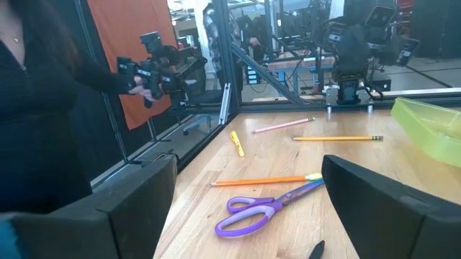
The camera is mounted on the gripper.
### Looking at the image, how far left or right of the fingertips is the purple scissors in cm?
3.6 cm right

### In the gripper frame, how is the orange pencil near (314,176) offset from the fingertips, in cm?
13.4 cm right, 16.3 cm down and 25.2 cm forward

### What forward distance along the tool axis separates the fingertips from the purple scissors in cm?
18.8 cm

